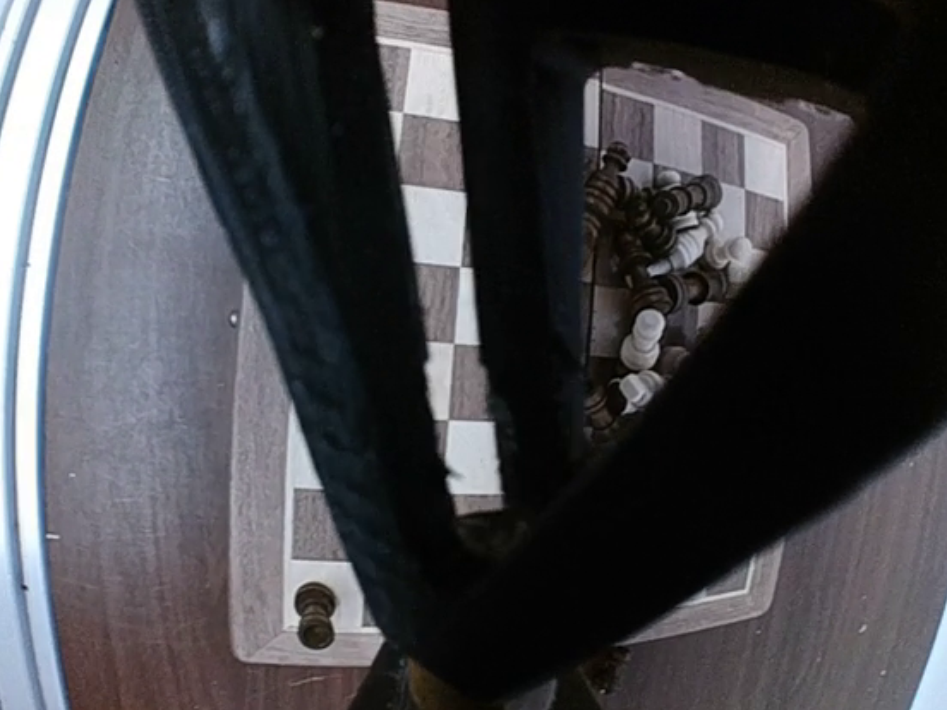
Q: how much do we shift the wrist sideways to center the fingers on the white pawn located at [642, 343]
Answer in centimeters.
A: About 6.9 cm right.
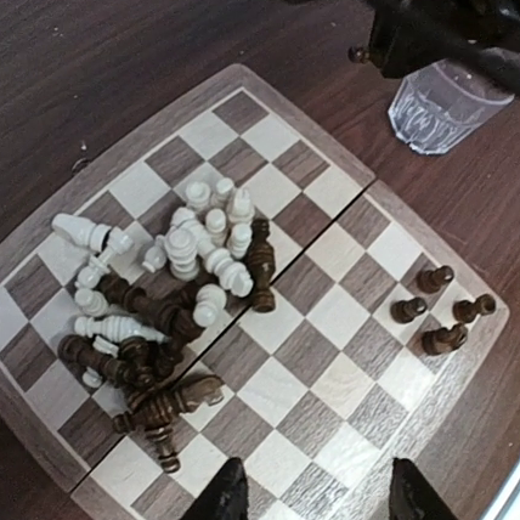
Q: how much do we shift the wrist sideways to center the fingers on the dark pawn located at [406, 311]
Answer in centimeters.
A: About 5.2 cm right.
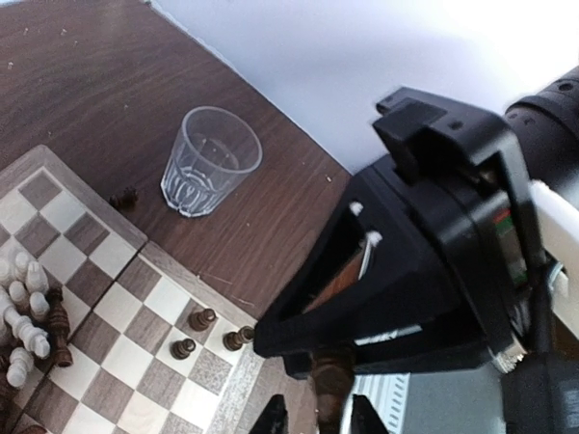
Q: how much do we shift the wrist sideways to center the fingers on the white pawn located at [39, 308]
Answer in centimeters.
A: About 17.9 cm left.
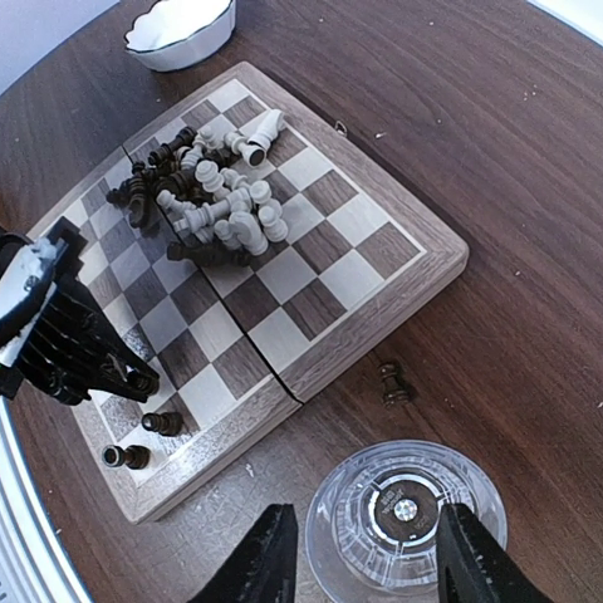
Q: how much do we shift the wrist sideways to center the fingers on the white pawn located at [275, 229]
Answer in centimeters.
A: About 5.7 cm left.
